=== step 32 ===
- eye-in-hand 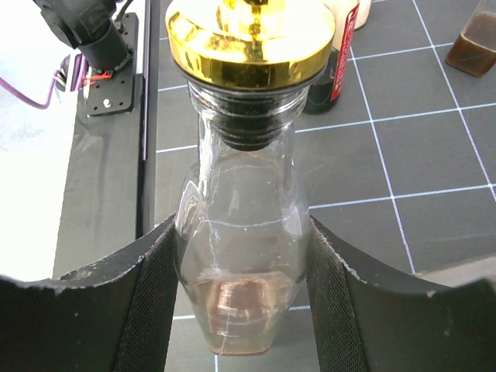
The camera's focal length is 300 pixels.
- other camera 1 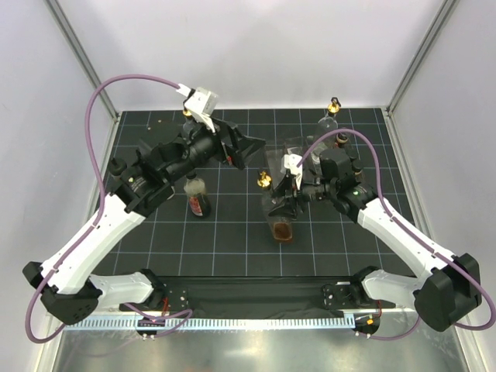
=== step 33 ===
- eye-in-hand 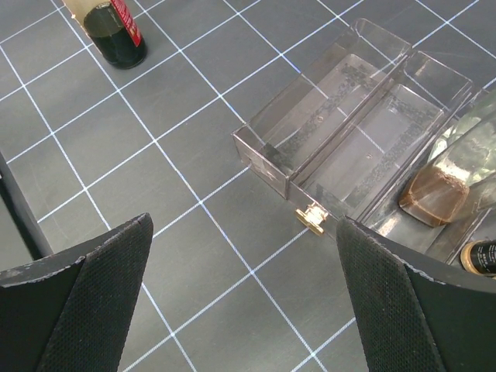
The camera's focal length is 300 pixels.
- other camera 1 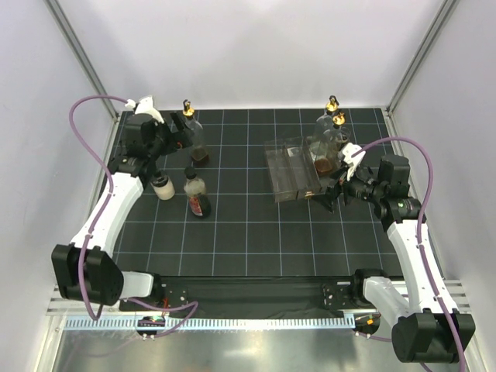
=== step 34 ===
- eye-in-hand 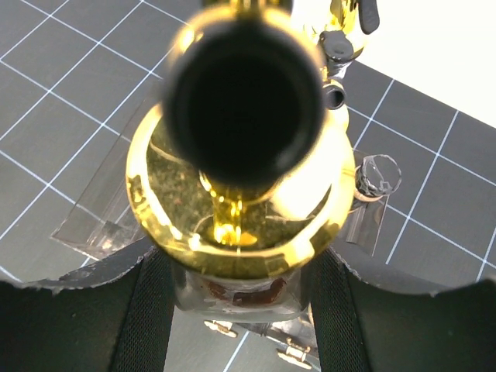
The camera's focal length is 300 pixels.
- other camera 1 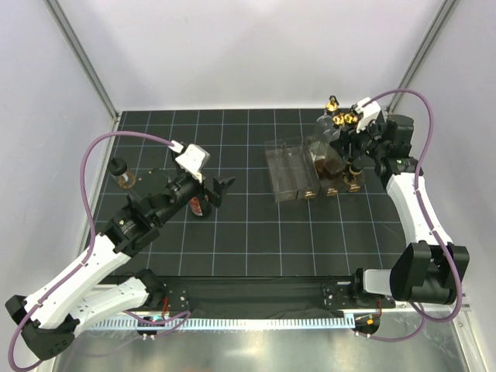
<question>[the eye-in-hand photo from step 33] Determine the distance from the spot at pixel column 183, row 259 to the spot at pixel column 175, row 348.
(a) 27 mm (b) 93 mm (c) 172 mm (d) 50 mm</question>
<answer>(b) 93 mm</answer>
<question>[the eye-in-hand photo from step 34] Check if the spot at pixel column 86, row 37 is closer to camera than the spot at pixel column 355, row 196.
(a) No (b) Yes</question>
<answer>(a) No</answer>
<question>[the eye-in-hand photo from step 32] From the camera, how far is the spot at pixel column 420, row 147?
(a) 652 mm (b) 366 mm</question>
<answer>(b) 366 mm</answer>
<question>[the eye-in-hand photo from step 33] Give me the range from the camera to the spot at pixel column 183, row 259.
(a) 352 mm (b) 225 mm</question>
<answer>(a) 352 mm</answer>
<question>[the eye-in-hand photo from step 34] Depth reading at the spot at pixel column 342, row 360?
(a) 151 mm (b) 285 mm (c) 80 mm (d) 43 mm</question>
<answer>(c) 80 mm</answer>
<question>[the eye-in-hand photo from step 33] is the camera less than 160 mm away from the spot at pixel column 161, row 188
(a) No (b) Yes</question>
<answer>(a) No</answer>
